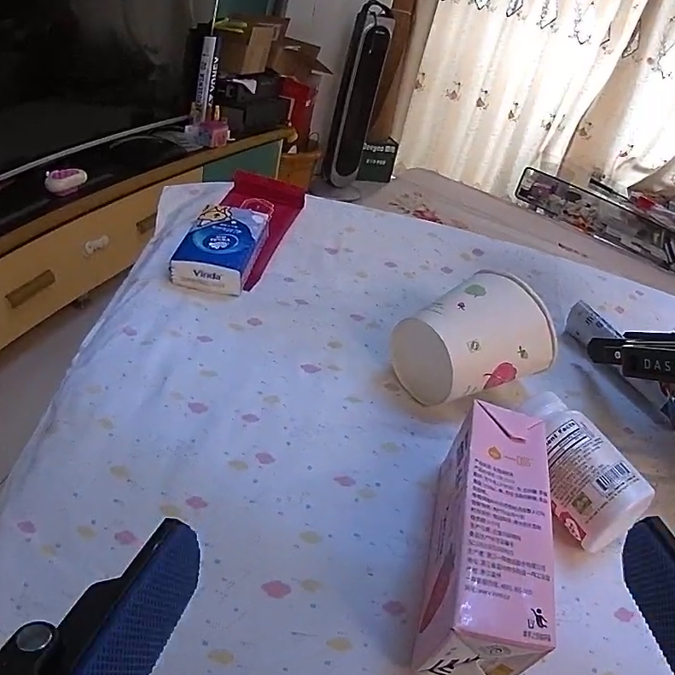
the paper cup is the destination; in depth from the camera, the pink carton at column 487, row 612 goes farther
If the robot picked up the white pill bottle, it would carry it to the paper cup by moving it to the left in the frame.
For the pink carton at column 487, row 612 to get to the TV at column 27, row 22, it must be dragged across the image to the left.
the pink carton at column 487, row 612 is the destination; in depth from the camera, the white pill bottle goes closer
Compared with the white pill bottle, the TV is, in distance from the camera, farther.
